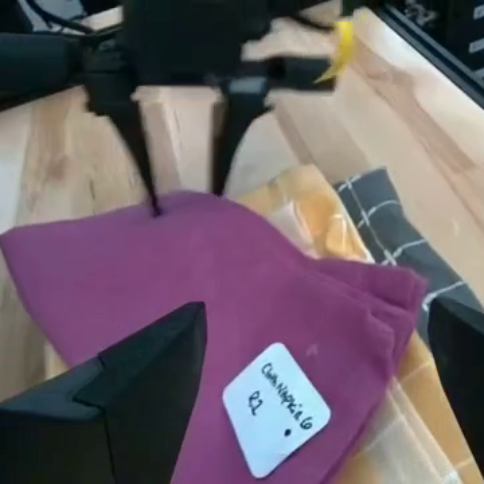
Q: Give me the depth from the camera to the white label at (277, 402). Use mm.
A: 196 mm.
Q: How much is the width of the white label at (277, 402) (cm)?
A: 4.0 cm.
